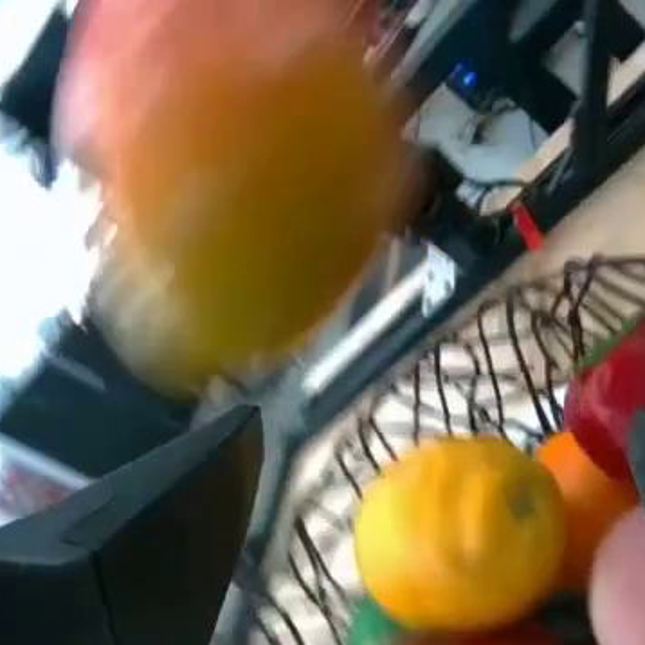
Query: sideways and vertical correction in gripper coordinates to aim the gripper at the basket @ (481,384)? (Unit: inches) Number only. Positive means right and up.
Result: [2.6, -6.8]
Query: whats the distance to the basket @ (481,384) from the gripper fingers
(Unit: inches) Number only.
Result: 17.0
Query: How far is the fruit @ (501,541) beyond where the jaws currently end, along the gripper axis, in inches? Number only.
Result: 3.0
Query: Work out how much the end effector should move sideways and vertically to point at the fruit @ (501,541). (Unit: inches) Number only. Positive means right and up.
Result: [1.1, -3.4]
